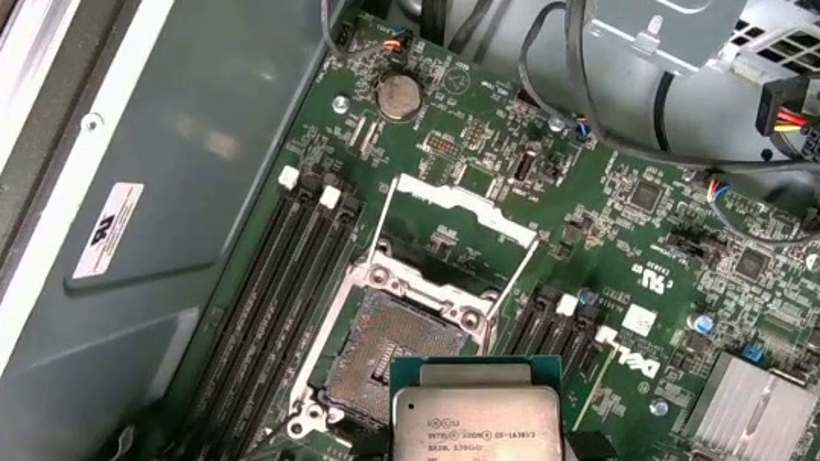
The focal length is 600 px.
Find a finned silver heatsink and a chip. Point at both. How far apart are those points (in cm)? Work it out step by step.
Finned silver heatsink: at (750, 416), depth ≈ 26.9 cm
Chip: at (645, 195), depth ≈ 27.9 cm
Gap in the image plane ≈ 10.9 cm
Depth gap = 27.9 - 26.9 = 1.0 cm
Straight-line distance = sqrt(gap in the image plane^2 + depth gap^2) = sqrt(10.9^2 + 1.0^2) = 10.9 cm
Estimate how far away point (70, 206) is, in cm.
13.5
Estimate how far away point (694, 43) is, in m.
0.197
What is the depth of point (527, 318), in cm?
27.5
